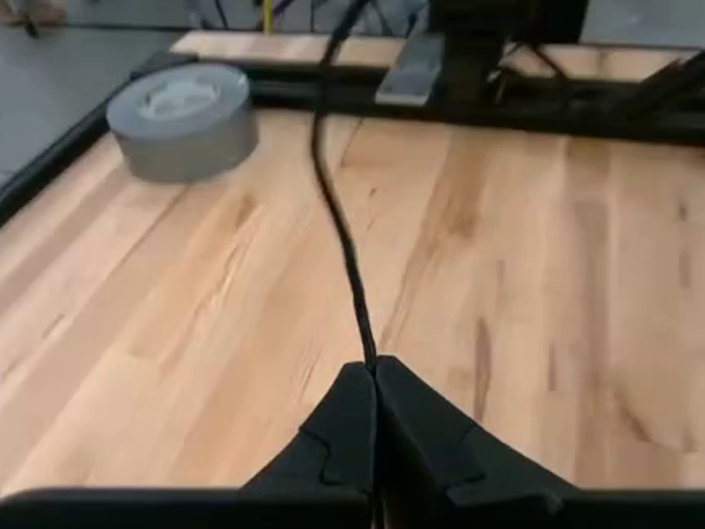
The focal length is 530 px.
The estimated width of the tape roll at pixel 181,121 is twelve centimetres.
